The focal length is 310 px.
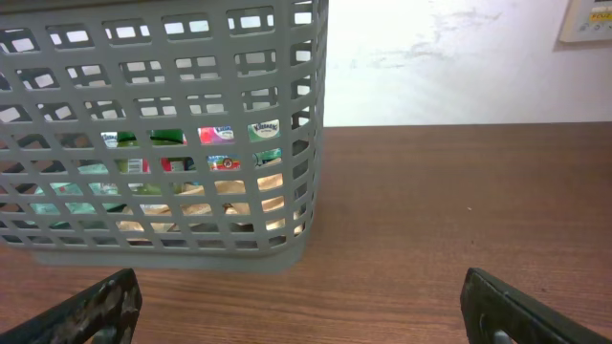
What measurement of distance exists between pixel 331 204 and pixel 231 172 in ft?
0.678

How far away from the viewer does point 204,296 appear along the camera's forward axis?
30.1 cm

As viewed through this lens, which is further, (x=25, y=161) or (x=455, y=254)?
(x=455, y=254)

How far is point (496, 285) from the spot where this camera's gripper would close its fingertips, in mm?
52

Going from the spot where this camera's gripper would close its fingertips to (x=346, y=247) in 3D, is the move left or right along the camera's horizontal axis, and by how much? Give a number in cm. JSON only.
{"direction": "right", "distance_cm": 4.8}

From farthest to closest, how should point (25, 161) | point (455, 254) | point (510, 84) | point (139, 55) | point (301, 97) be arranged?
point (510, 84)
point (455, 254)
point (25, 161)
point (301, 97)
point (139, 55)

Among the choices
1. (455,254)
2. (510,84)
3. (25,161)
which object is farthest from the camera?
(510,84)

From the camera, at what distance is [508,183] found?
0.420 meters

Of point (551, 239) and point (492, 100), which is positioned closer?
point (551, 239)

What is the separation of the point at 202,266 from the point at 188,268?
0.019m

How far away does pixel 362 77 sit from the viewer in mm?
566

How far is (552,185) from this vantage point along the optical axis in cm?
40.8

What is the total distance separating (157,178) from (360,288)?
0.678 feet

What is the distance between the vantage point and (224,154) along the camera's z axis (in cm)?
22.0

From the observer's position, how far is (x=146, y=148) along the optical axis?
0.224 m

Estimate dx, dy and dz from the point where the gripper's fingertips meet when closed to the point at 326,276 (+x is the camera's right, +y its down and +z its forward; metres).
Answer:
(0.023, 0.071, 0.216)

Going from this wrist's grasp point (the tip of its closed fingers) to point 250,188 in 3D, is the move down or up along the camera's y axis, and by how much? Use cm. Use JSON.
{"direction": "up", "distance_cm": 2.1}

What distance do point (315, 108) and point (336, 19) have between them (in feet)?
1.173

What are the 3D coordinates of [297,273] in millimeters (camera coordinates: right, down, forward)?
(-6, 105, 316)

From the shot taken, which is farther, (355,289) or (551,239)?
(551,239)

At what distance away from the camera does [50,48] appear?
0.598 ft

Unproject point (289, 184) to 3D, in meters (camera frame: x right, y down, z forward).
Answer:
(-0.011, 0.011, 0.249)

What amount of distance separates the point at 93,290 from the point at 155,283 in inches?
11.06

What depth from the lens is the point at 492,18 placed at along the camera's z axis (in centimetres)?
49.0

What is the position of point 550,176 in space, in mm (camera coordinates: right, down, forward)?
(344, 7, 428)

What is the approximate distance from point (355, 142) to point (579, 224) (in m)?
0.324

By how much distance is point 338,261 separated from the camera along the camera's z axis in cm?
32.6
